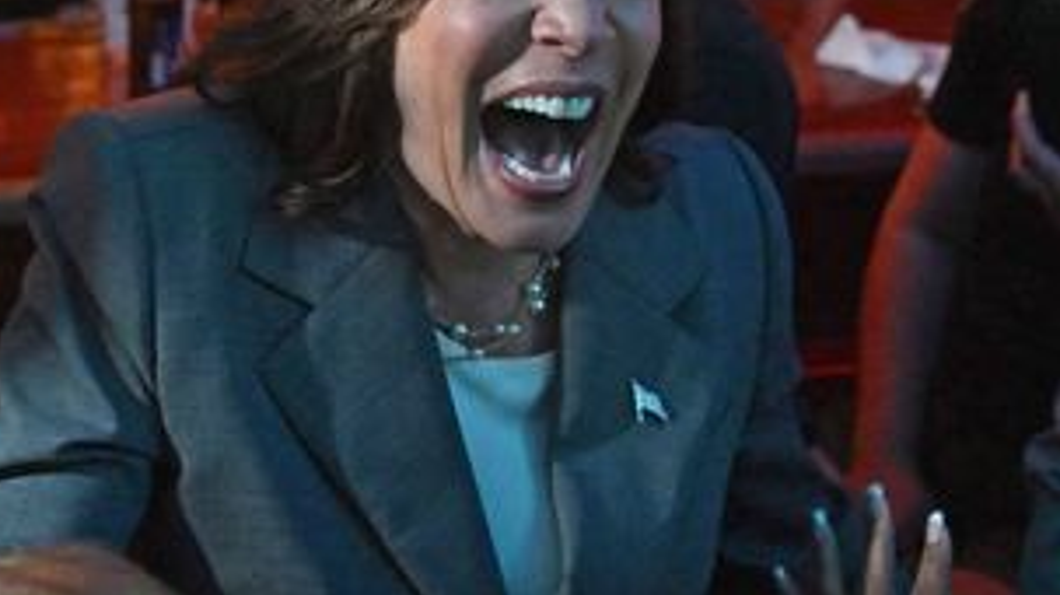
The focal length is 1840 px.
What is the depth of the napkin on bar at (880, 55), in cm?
352.3
